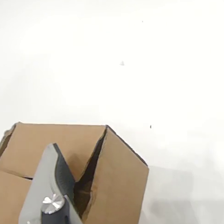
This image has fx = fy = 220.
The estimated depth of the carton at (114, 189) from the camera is 140 mm.
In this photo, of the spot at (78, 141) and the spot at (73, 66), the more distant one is the spot at (73, 66).
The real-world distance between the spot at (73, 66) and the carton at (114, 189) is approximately 224 mm.
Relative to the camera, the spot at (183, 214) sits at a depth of 164 mm.
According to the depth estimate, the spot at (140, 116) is 235 mm from the camera.
